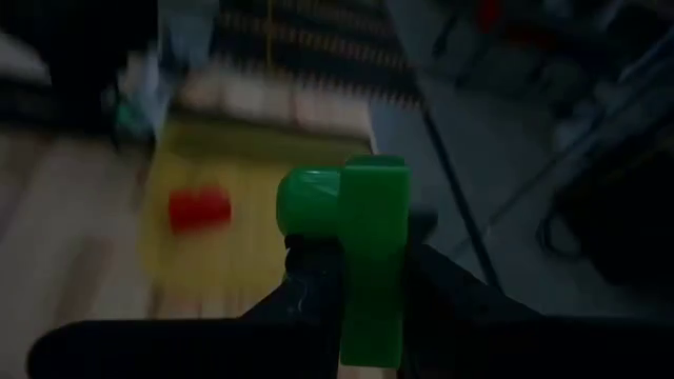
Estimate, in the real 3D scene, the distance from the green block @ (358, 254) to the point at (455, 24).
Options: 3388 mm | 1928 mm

3388 mm

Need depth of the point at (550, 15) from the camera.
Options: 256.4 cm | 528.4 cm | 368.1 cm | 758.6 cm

256.4 cm

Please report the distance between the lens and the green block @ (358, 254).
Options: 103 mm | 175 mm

103 mm

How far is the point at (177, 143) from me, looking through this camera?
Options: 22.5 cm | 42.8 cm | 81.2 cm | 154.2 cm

42.8 cm

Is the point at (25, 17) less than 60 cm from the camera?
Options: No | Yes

Yes

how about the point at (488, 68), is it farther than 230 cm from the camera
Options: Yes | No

Yes

